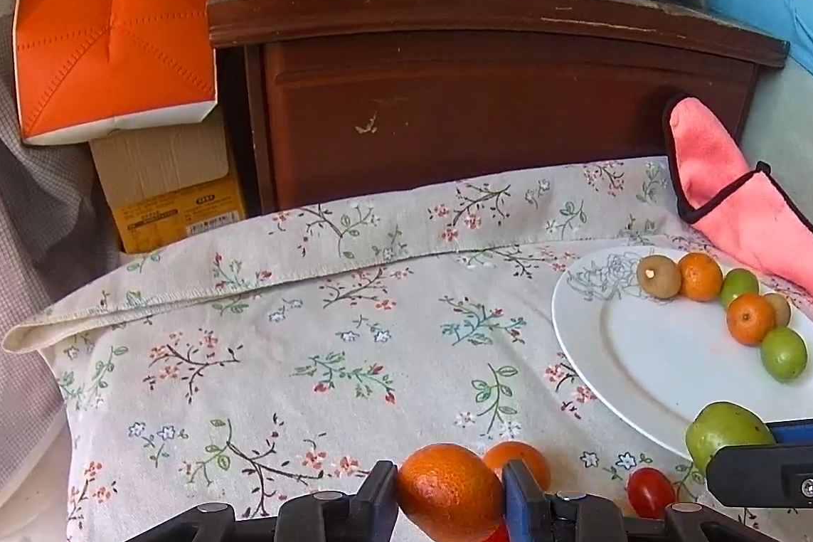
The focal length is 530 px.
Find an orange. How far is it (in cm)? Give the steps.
Location: (447, 491)
Edges: (411, 455), (490, 534)
Apparent size = sqrt((490 - 411)**2 + (534 - 455)**2) = 112 px
Physical size ~ 3.2 cm
Depth = focal length * physical size / apparent size = 530 * 3.2 / 112 = 15.1 cm
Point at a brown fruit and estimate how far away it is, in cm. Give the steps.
Location: (661, 279)
Edges: (659, 254), (659, 298)
Apparent size = 298 - 254 = 44 px
Physical size ~ 2.8 cm
Depth = focal length * physical size / apparent size = 530 * 2.8 / 44 = 33.7 cm
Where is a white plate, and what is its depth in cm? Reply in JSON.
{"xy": [657, 358], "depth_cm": 28.8}
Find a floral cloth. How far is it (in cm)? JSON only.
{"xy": [254, 362], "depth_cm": 27.1}
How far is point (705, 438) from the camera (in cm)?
16.1
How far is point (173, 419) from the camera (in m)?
0.237
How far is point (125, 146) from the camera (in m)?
0.364
